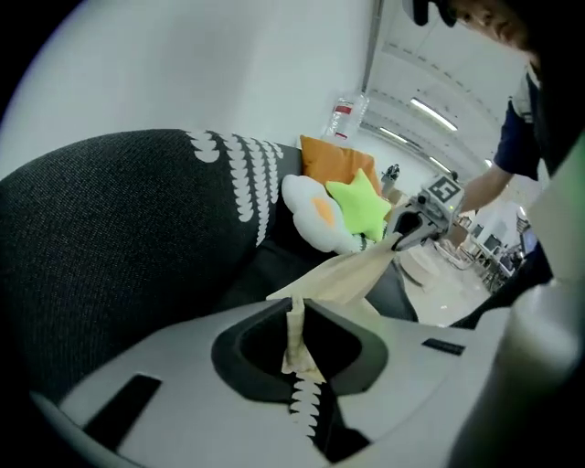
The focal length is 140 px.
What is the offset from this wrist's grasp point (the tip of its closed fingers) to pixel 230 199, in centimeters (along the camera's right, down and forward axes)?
(-12.4, -11.3, 13.0)

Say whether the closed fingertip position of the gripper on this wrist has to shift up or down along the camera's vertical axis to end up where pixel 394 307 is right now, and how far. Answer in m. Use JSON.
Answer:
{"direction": "down", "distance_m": 0.161}

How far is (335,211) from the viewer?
54.0 centimetres

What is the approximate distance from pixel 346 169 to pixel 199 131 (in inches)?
25.14

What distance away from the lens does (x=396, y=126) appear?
12.114 ft

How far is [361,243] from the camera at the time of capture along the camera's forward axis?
0.541 metres

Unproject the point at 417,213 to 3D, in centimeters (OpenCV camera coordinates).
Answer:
(26.6, -3.9, 23.7)

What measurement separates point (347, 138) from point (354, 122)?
0.157 meters

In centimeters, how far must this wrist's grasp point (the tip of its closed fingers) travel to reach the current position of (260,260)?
26.0

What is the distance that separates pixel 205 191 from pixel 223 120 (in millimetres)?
170

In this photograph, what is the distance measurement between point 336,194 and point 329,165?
149 millimetres

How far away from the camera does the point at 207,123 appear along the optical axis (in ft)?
0.629

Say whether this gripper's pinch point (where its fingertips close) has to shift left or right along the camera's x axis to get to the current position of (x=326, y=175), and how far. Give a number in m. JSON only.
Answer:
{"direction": "right", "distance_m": 0.143}

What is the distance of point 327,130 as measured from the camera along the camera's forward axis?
1027 mm

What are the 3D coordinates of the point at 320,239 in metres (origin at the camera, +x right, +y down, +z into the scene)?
(0.074, 0.023, 0.374)

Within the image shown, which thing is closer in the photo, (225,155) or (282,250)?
(225,155)

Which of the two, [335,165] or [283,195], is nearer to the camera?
[283,195]

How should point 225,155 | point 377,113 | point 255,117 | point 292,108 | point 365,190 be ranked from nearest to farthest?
point 225,155
point 255,117
point 292,108
point 365,190
point 377,113

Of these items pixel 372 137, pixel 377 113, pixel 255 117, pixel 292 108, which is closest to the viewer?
pixel 255 117

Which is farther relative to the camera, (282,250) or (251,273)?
(282,250)

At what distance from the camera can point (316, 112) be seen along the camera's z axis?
650 mm

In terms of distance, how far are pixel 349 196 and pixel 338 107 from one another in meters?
0.970

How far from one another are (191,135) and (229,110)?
0.129m

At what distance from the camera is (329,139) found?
100.7cm

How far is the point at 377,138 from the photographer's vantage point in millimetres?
4516

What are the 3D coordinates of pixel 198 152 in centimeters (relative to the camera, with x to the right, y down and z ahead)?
(-13.9, -11.7, 16.3)

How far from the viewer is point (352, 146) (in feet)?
3.274
